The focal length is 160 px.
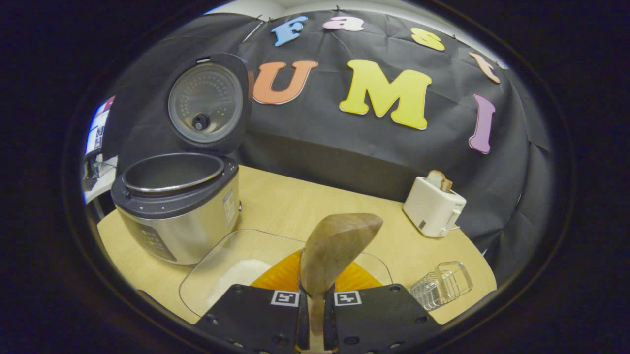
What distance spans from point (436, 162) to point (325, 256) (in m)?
0.668

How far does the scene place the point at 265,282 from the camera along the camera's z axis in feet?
0.286

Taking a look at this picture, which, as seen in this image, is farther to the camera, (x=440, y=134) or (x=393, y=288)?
(x=440, y=134)

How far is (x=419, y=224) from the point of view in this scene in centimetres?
43.8

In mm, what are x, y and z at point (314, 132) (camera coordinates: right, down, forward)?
(10, -283, 635)

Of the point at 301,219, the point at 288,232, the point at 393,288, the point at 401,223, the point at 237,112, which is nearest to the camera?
the point at 393,288

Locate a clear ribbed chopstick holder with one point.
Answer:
(443, 285)

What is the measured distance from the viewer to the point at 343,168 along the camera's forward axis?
65.8cm

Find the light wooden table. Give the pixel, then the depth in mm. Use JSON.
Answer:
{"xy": [295, 206], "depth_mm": 470}

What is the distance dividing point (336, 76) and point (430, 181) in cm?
60.8

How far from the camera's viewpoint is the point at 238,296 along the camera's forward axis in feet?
0.210

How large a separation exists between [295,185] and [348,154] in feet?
0.824

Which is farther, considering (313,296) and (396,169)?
(396,169)

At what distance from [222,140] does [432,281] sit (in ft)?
1.602

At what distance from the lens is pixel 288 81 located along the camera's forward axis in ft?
1.950

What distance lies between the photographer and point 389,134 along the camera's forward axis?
53.8 centimetres

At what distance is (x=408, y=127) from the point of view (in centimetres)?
49.7

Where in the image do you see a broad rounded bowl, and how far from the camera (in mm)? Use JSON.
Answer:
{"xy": [334, 250], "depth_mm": 76}

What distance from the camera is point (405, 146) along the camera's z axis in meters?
0.528

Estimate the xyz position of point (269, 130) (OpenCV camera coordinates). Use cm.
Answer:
(-20.3, -32.9, 70.0)
